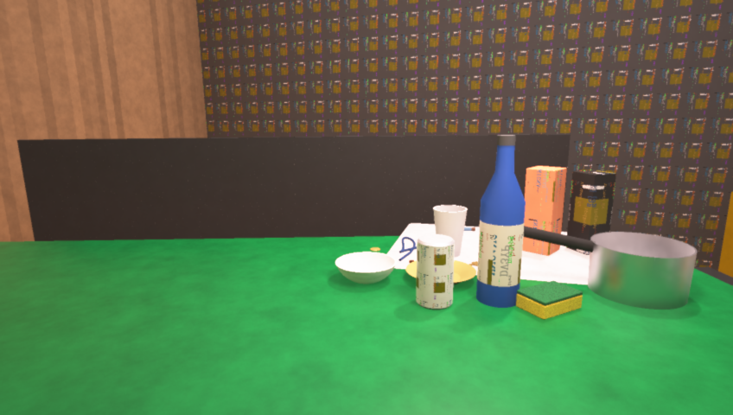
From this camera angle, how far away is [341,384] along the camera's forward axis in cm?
56.3

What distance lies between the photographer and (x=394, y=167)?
5.105 ft

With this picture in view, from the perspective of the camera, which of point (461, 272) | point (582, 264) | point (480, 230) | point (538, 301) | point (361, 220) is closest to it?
point (538, 301)

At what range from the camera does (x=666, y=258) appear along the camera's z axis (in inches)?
29.26

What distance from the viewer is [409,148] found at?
1543 millimetres

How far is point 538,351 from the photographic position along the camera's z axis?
2.085 feet

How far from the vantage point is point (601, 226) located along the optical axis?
105.6 centimetres

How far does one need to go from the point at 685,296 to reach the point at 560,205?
34.5 centimetres

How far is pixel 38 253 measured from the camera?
111.1 centimetres

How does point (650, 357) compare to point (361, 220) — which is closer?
point (650, 357)

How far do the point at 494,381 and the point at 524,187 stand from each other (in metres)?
1.133

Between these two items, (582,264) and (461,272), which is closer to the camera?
(461,272)

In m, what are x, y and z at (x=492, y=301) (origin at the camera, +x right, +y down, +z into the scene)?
(0.224, 0.167, 0.781)

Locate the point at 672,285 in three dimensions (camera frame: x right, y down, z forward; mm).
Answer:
(528, 135, 755)

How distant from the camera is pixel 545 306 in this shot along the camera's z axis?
0.727 m

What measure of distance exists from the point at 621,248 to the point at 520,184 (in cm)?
68.9

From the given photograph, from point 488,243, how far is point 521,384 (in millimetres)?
264
